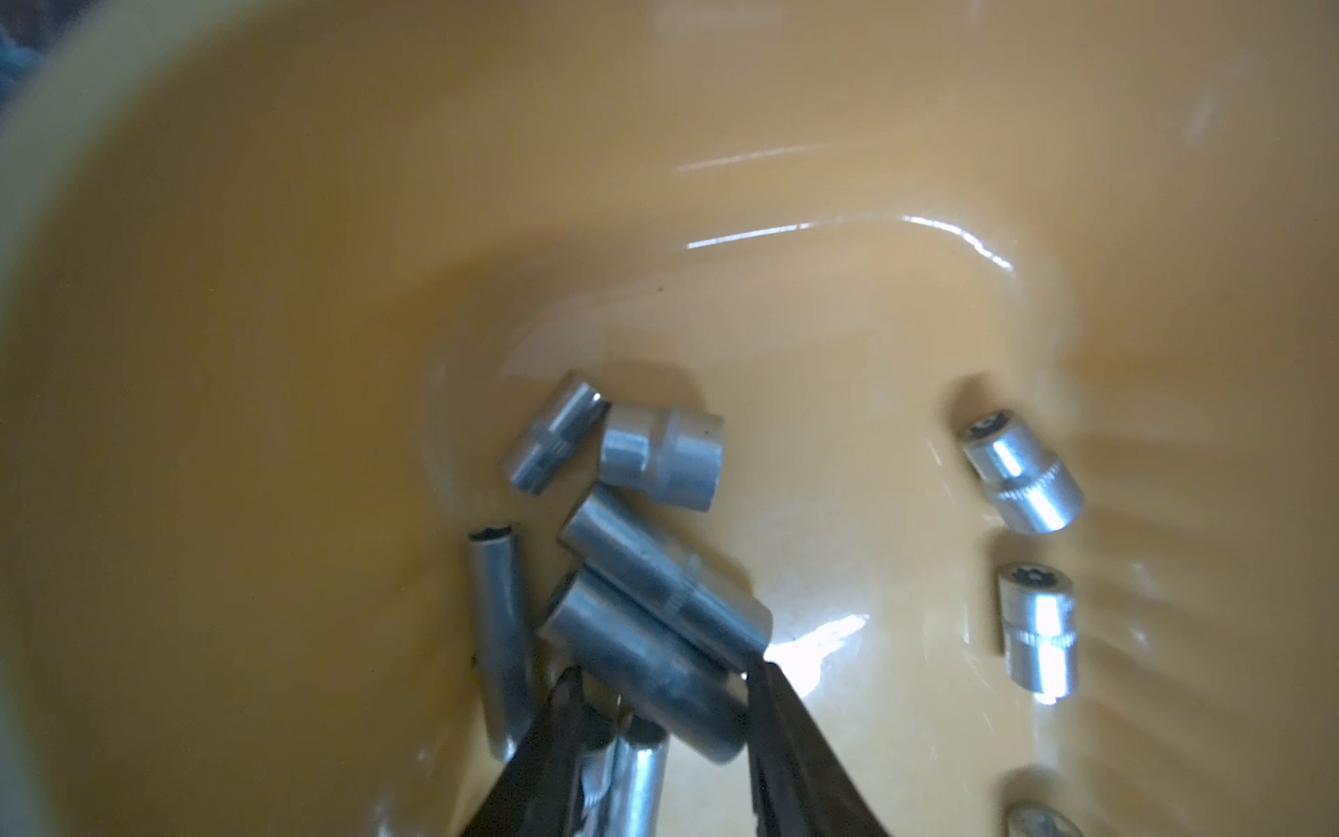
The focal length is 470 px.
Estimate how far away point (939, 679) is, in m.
0.12
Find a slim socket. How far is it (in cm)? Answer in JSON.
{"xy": [639, 559], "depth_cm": 9.2}
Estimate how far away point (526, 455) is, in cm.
9.3
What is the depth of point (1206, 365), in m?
0.07
